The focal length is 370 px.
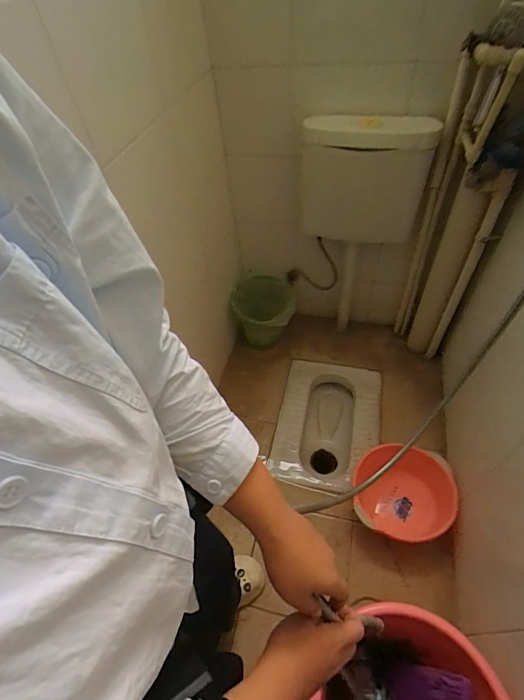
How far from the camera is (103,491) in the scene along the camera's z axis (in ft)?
0.59

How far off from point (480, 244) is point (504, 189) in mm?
185

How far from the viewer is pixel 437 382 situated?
4.361 feet

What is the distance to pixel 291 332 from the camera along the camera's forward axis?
1.50 m

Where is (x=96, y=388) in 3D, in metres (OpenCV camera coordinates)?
(-0.086, 0.020, 0.192)

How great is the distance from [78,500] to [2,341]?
3.08 inches

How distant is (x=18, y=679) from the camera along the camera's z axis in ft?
0.44

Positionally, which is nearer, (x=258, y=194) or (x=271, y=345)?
(x=258, y=194)

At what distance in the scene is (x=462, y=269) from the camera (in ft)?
3.96

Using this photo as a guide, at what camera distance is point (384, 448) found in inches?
46.63

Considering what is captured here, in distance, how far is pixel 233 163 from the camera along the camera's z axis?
1.19 metres

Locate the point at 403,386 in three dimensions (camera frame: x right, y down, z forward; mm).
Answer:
(527, 136, 1379)

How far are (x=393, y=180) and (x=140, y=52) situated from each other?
2.475 ft

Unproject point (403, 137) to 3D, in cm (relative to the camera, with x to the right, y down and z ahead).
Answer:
(35.3, -53.0, 92.5)

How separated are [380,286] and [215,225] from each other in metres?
0.69

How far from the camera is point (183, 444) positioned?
0.32m

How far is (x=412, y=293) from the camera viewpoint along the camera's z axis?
1.42m

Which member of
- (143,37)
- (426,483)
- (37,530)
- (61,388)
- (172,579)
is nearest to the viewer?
(37,530)

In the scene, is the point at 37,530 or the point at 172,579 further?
the point at 172,579

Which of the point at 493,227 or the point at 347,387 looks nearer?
the point at 493,227

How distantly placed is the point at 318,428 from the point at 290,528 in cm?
114.7

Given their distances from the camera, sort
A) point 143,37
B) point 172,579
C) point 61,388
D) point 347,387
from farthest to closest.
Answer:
point 347,387 > point 143,37 > point 172,579 > point 61,388

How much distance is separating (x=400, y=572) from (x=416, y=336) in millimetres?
817
